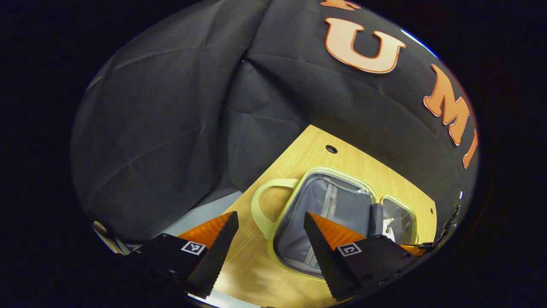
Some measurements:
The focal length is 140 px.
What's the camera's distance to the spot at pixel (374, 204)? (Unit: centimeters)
27.3 cm
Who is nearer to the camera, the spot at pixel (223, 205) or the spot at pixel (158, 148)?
The spot at pixel (158, 148)
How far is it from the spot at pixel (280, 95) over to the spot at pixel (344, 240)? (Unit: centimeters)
70.2 cm
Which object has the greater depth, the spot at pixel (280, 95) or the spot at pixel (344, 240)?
The spot at pixel (280, 95)
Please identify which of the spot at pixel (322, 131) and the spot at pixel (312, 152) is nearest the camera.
The spot at pixel (312, 152)
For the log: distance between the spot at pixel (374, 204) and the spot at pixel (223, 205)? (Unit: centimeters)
106.6 cm
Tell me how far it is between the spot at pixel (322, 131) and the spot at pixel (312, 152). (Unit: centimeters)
22.7 cm
